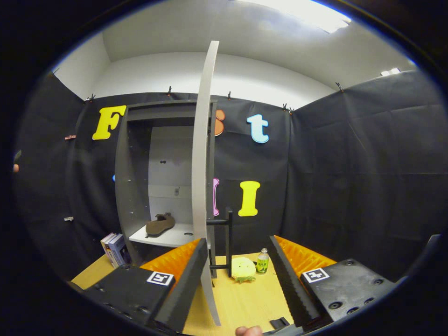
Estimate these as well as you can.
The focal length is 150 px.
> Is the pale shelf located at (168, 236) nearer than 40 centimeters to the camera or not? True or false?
False.
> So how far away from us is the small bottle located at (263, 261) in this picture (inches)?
Roughly 21 inches.
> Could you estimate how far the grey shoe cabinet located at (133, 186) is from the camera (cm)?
Roughly 62 centimeters.
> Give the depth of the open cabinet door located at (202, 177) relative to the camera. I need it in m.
Roughly 0.16 meters.
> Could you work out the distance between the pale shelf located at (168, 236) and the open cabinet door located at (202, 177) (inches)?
Roughly 23 inches.
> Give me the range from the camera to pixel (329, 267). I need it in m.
Roughly 0.06 meters.
